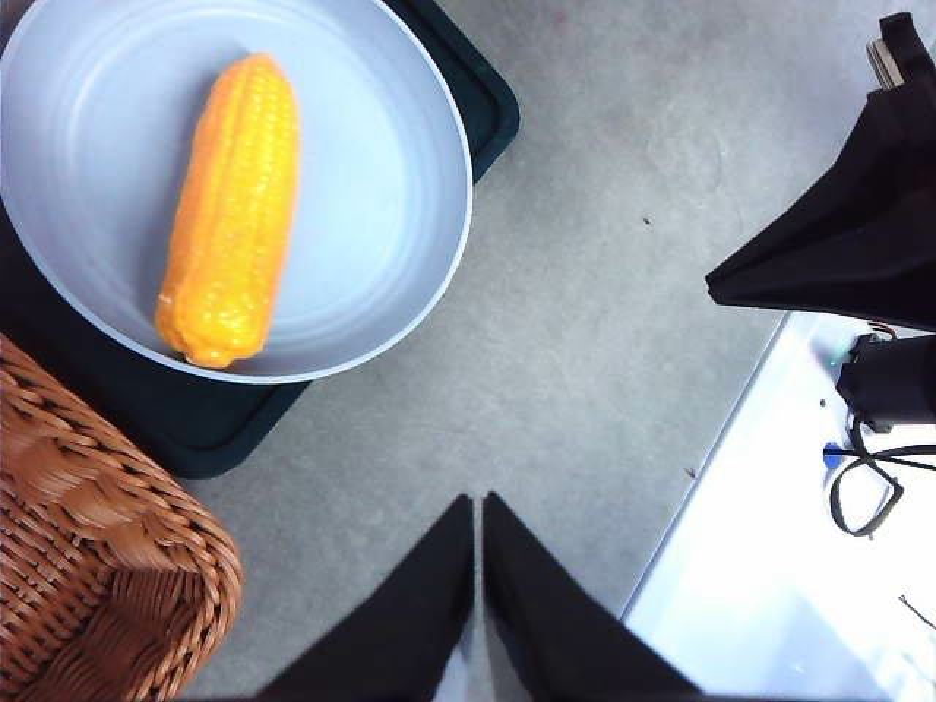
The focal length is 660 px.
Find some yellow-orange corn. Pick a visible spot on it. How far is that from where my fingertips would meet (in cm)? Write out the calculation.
Where the fingertips would meet: at (484, 511), depth ≈ 12.3 cm
Yellow-orange corn: at (228, 242), depth ≈ 26.7 cm
Forward = object depth - fingertip depth = 26.7 - 12.3 = 14.4 cm
Right of the fingertips ≈ -10.1 cm
Down from the fingertips ≈ -7.4 cm
Distance = √(forward² + right² + down²) = √(14.4² + (-10.1)² + (-7.4)²) = 19.1 cm
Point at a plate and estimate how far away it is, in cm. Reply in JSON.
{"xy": [108, 79], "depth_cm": 29.6}
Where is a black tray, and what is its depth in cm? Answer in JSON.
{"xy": [199, 424], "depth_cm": 30.4}
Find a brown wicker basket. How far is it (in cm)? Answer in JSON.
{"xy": [122, 576], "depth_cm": 27.3}
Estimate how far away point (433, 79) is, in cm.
33.3
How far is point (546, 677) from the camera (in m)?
0.07
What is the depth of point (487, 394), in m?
0.37
